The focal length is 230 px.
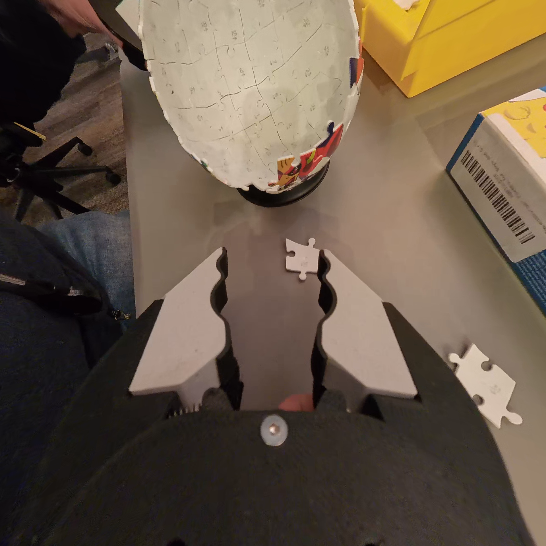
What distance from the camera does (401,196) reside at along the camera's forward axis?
17.8 cm

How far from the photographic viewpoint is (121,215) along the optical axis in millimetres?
315

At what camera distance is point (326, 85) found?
0.15 meters

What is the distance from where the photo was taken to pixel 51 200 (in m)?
0.56

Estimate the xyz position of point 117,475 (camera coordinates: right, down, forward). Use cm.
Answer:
(-2.9, 3.8, 4.3)

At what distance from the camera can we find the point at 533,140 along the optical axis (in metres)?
0.12

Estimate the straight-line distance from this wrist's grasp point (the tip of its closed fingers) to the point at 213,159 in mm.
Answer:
88

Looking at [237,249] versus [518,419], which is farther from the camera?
[237,249]

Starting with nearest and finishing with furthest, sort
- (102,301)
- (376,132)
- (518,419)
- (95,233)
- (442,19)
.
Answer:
(518,419), (442,19), (376,132), (102,301), (95,233)

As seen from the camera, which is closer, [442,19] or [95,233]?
[442,19]

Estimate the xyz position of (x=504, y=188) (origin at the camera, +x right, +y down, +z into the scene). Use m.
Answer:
(0.134, -0.049, 0.133)

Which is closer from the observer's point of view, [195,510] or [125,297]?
[195,510]

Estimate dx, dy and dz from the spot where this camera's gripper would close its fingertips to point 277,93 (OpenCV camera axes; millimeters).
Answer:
(3, -131, 34)

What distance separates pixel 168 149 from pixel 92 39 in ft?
9.17

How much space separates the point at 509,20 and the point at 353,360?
0.884 ft

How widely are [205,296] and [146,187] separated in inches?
8.54

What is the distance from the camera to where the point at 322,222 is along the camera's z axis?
0.618ft

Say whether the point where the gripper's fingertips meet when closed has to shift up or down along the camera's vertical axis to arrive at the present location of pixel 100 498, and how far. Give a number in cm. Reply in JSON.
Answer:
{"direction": "down", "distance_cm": 5.5}

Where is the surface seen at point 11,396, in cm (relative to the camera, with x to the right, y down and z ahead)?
(-16.2, 7.6, 14.2)

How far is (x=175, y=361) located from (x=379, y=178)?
0.20 metres

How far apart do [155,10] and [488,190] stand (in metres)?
0.22

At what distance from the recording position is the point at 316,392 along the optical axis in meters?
0.15

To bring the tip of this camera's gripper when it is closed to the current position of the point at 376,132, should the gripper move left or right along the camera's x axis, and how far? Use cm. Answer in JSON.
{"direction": "right", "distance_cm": 9.0}

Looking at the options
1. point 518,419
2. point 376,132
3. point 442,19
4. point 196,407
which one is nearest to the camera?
point 196,407

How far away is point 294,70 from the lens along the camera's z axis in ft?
0.55

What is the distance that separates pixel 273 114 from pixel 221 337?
19.7 cm

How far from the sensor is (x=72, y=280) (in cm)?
22.3
